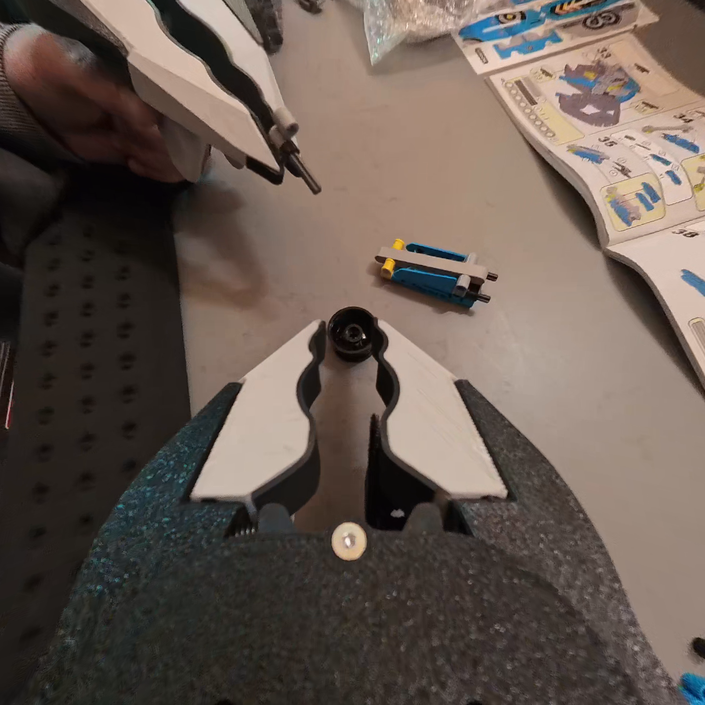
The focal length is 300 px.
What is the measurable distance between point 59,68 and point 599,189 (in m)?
0.315

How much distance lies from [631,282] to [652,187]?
66 mm

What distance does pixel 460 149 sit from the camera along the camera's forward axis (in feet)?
0.775

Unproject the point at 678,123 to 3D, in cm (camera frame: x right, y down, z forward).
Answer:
(23.4, -16.4, 21.2)

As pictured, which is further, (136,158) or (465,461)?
(136,158)

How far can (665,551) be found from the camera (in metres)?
0.150

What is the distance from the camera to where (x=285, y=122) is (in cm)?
11.8

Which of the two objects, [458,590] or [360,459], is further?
[360,459]

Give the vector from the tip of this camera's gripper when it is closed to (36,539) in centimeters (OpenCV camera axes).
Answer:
(-16.3, 11.2, 0.1)

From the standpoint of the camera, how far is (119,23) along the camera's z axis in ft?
0.369

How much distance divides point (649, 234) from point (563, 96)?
0.453 ft

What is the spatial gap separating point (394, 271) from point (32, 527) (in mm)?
249

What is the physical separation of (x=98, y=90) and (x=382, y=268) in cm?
16.8

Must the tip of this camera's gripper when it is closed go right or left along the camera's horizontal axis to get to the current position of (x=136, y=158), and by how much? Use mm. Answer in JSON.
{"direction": "left", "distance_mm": 139}

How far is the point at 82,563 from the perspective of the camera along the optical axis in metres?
0.149

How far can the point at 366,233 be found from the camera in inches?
8.65

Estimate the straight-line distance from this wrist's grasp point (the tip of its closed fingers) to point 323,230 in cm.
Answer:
10.6

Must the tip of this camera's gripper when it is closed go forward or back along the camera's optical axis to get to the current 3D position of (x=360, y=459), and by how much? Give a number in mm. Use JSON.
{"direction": "forward", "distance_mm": 21}

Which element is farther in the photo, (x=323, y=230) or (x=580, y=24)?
(x=580, y=24)

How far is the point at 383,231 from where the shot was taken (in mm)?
219

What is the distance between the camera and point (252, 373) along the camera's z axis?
0.098 metres

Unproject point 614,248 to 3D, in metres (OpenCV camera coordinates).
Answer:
(0.174, -0.069, 0.196)

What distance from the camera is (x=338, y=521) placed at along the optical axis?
0.164 metres

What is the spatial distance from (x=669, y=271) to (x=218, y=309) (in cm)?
28.8

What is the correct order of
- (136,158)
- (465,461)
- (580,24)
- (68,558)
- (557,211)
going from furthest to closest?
(580,24) > (557,211) > (136,158) > (68,558) > (465,461)

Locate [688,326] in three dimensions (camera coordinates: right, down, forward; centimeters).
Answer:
(19.5, -1.5, 17.2)

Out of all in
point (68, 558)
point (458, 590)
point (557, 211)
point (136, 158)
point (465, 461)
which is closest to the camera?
point (458, 590)
